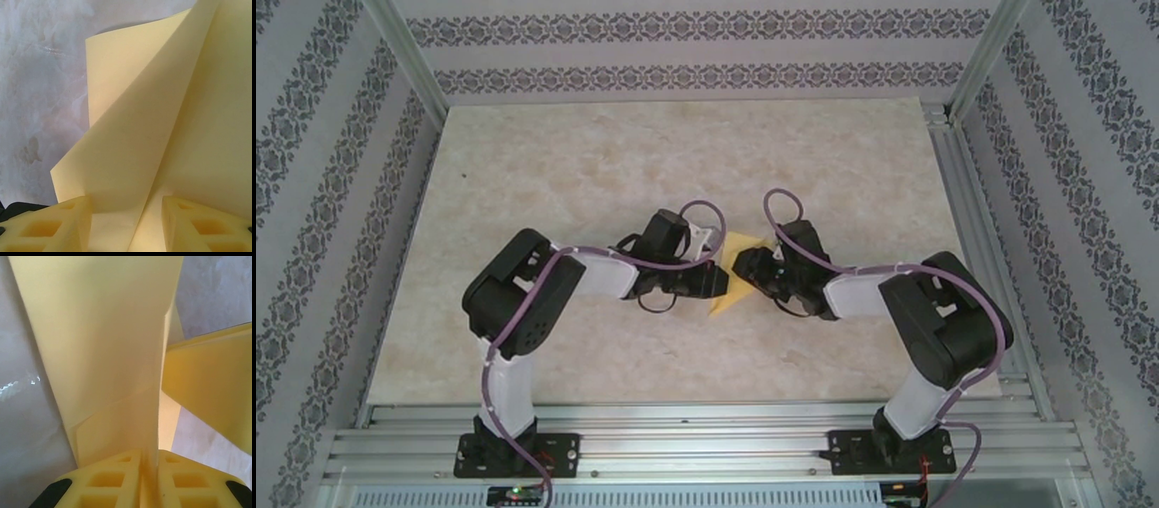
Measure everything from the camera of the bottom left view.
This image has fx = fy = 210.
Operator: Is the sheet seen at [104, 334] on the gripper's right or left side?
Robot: Left
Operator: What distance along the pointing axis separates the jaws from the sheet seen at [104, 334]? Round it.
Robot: 2 cm
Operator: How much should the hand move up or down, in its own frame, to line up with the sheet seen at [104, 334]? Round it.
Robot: Up: 5 cm
